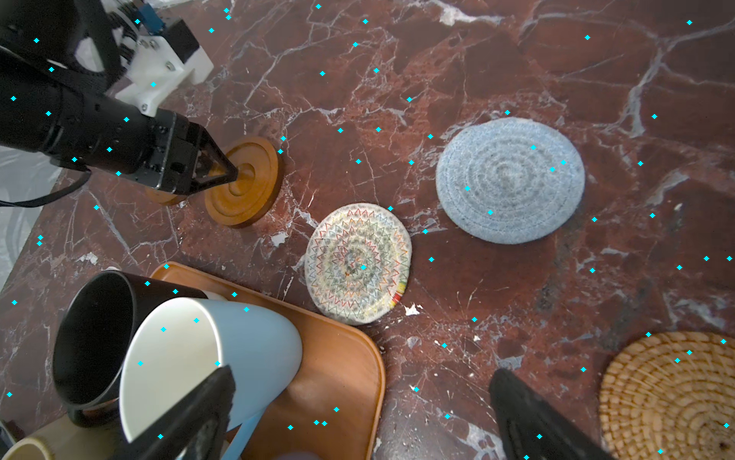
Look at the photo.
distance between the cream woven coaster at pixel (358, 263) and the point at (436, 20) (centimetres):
26
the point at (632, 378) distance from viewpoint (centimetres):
16
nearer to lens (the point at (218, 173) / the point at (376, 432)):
point at (376, 432)
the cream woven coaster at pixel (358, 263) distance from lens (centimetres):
24
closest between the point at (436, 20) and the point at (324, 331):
point at (324, 331)
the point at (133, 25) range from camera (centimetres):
20
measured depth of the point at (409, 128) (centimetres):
26
